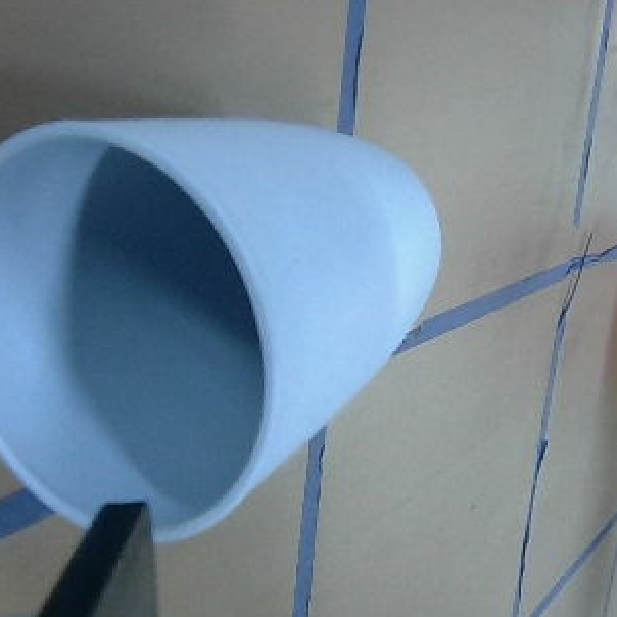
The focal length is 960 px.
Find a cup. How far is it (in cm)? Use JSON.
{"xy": [174, 293], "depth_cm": 23.8}
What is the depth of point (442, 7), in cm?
34.2
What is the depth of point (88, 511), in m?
0.188
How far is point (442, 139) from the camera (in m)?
0.364
